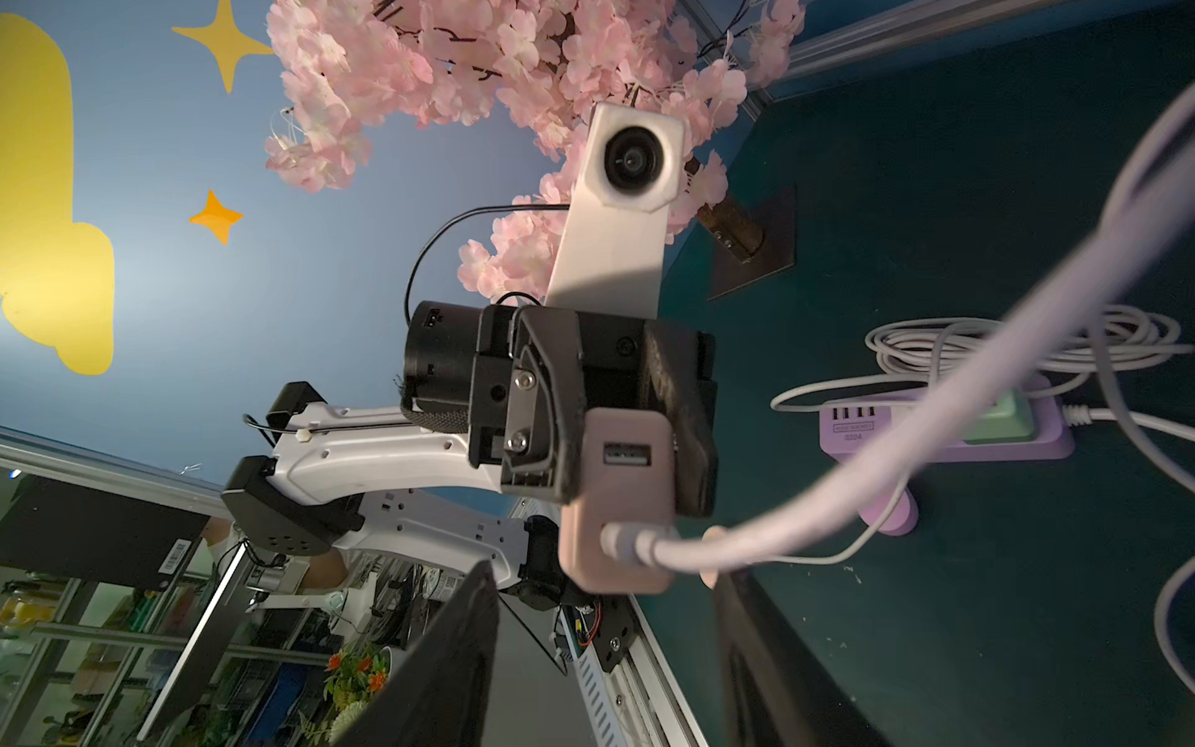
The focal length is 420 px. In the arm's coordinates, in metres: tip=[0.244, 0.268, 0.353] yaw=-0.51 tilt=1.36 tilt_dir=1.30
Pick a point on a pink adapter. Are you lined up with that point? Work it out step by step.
Pink adapter: pixel (613, 511)
Where the gripper would land if it went straight down: (1030, 727)
Gap right in the image ≈ 0.000 m
Gap up in the image ≈ 0.019 m
Image right, in the arm's axes = (cos(yaw), sin(yaw)) = (cos(-0.51), sin(-0.51)) = (0.873, -0.488)
Image up, in the arm's axes = (-sin(yaw), cos(yaw)) = (0.488, 0.873)
Move = gap right × image right + gap up × image up = 0.000 × (0.873, -0.488) + 0.019 × (0.488, 0.873) = (0.009, 0.017) m
New position = tip + move = (0.244, 0.268) + (0.009, 0.017) = (0.253, 0.285) m
Length of the move = √(0.009² + 0.017²) = 0.019 m
Lined up (within 0.02 m)? 0.019 < 0.02, so yes
